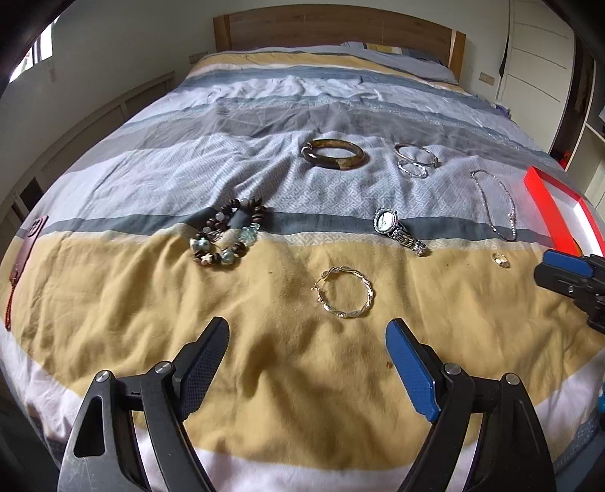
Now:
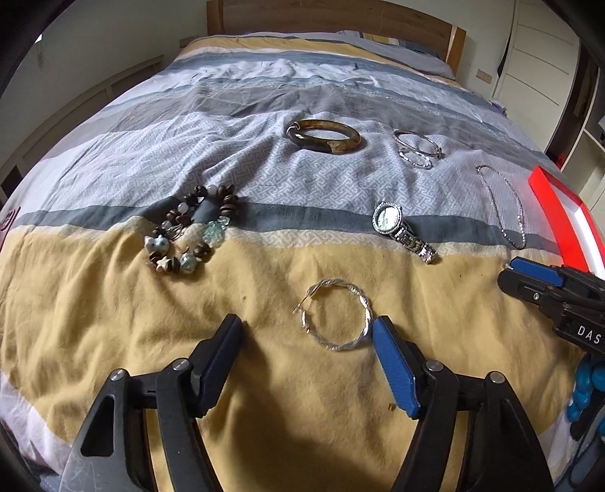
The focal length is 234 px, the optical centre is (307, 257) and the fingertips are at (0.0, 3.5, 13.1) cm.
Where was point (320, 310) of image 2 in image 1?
[331, 288]
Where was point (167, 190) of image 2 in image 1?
[204, 202]
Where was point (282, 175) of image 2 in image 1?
[300, 189]
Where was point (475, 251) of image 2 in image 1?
[463, 246]
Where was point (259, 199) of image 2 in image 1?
[282, 209]
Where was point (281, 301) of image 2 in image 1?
[302, 282]
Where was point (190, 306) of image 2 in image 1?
[228, 288]
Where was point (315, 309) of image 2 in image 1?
[327, 288]
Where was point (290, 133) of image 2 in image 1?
[304, 152]
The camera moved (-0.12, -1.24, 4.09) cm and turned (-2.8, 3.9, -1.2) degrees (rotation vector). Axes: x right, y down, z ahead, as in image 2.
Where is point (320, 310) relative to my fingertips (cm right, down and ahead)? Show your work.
Match in image 1: (331, 288)
Lens distortion: small
Corrected for the turn = (331, 288) rotated by (2.8, -3.9, 1.2) degrees = (314, 277)
Disparity in y = 277 − 310 = -33 px
Pixels from centre = 277 − 257 = 20 px
Depth = (focal length × move down − pixels from centre × move ahead) ÷ disparity = (234 × (-1.24) − 20 × 4.09) ÷ (-33) = (-290.16 − 81.8) ÷ (-33) = -371.96 ÷ (-33) = 11.3 cm
Right of the camera = (x − centre x) × depth ÷ focal length = (320 − 307) × 11.3 ÷ 234 = 0.6 cm
Down from the camera = (y − centre y) × depth ÷ focal length = (310 − 257) × 11.3 ÷ 234 = 2.6 cm
Offset = (right, down, depth) − fingertips = (0.6, 2.6, 11.3) − (0.0, 3.5, 13.1) = (0.6, -0.9, -1.8) cm
Between the fingers? maybe
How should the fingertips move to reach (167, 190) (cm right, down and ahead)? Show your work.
Match in image 1: (204, 202)
Lens distortion: too large to triangulate
Estimated depth ≈ 15.9 cm
Right of the camera ≈ -11.3 cm
Down from the camera ≈ -5.5 cm
Offset = (right, down, depth) − fingertips = (-11.3, -5.5, 15.9) − (0.0, 3.5, 13.1) = (-11.3, -9.0, 2.8) cm
Between the fingers? no
